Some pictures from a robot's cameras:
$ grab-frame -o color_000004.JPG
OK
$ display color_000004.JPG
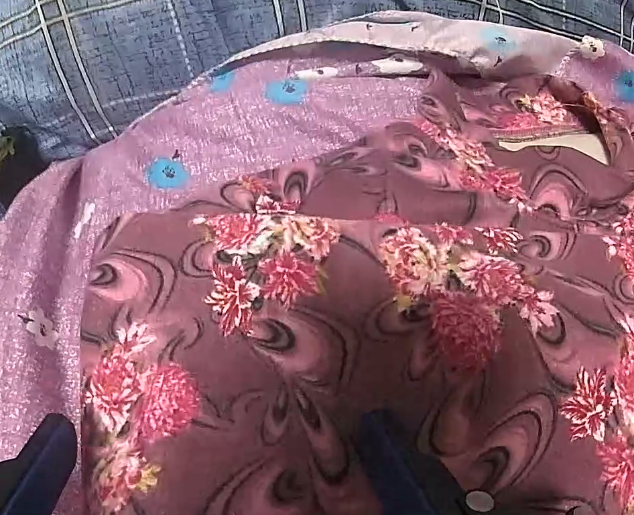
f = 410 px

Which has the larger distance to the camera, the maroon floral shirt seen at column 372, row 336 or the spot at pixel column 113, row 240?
the spot at pixel column 113, row 240
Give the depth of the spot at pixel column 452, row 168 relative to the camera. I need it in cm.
17.3cm
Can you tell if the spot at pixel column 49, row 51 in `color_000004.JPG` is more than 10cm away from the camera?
yes
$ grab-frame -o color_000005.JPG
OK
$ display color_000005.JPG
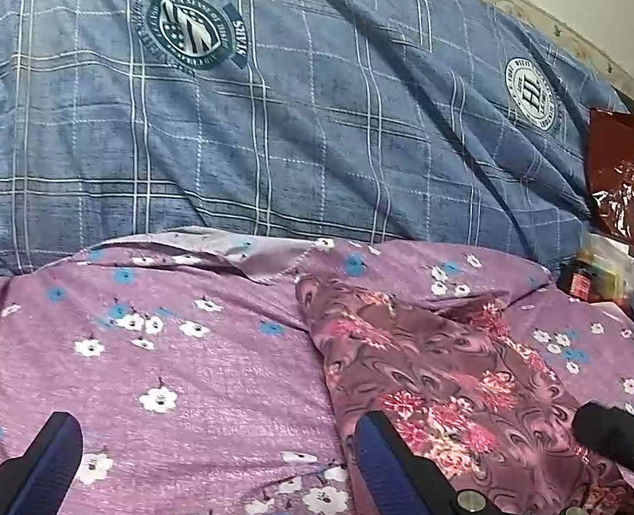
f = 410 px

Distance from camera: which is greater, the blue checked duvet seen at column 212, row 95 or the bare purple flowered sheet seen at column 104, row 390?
the blue checked duvet
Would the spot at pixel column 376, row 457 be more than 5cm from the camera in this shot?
yes
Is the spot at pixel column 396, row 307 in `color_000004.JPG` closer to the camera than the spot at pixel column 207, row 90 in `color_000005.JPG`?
yes
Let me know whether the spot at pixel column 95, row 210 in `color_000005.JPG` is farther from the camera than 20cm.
yes
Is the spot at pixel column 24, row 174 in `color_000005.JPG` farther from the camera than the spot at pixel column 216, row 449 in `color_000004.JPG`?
yes
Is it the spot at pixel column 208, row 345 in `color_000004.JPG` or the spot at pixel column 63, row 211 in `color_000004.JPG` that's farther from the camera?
the spot at pixel column 63, row 211 in `color_000004.JPG`
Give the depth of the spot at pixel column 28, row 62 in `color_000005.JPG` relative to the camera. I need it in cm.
35.8cm
